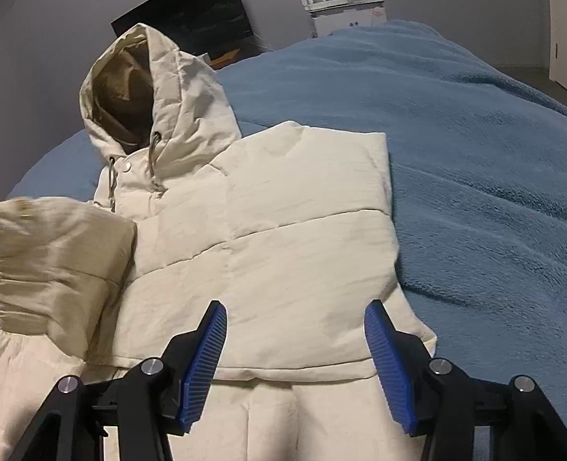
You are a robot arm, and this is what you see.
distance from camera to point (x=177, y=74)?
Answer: It's 0.363 m away.
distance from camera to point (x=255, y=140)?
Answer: It's 0.356 m away.
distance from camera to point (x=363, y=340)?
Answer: It's 0.177 m away.
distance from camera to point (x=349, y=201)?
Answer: It's 0.232 m away.
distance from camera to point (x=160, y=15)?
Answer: It's 1.242 m away.
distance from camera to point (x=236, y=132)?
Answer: It's 0.411 m away.
